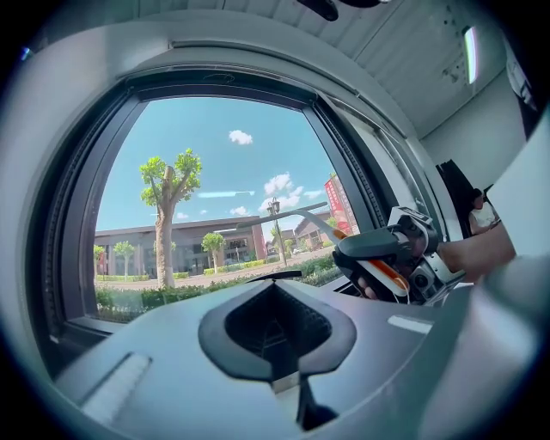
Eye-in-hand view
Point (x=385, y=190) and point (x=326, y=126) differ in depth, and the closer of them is point (x=385, y=190).
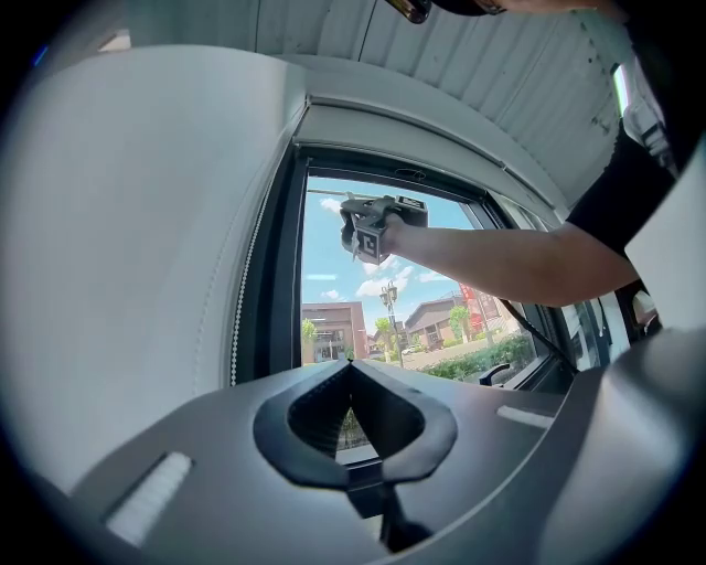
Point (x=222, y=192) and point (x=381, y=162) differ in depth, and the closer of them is point (x=222, y=192).
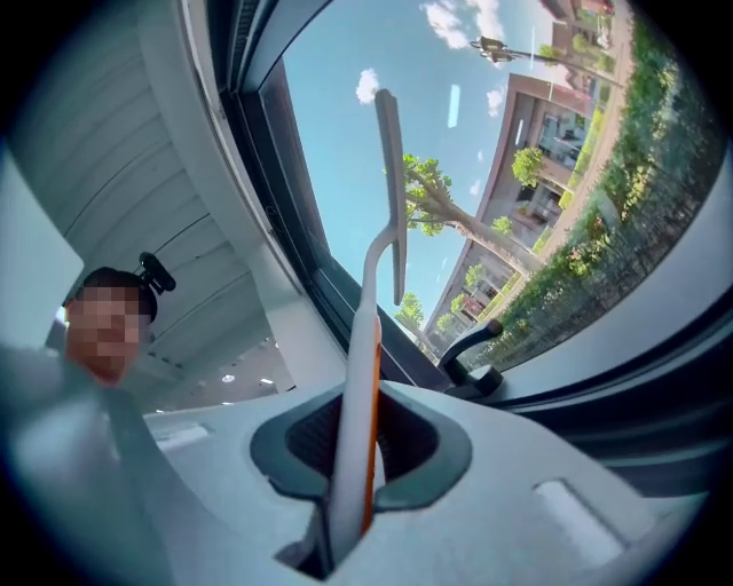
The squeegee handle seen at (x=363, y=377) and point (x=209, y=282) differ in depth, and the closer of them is the squeegee handle seen at (x=363, y=377).
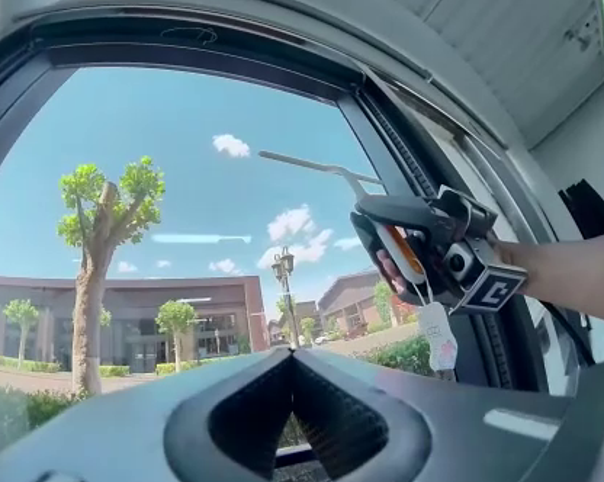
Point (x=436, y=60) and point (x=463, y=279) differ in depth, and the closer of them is point (x=463, y=279).
